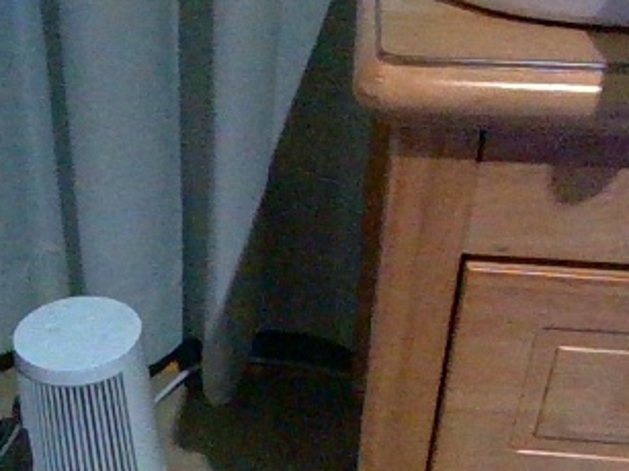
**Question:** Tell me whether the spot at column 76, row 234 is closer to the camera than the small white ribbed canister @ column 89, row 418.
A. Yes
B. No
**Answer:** B. No

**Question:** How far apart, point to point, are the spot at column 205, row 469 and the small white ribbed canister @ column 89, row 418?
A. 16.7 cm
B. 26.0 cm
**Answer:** A. 16.7 cm

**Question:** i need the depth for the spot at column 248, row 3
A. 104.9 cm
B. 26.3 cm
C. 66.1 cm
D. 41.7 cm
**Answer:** C. 66.1 cm

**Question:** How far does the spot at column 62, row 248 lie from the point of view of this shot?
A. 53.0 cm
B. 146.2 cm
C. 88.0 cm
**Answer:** C. 88.0 cm

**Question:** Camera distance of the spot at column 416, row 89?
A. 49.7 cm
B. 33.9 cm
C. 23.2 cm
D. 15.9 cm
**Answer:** B. 33.9 cm

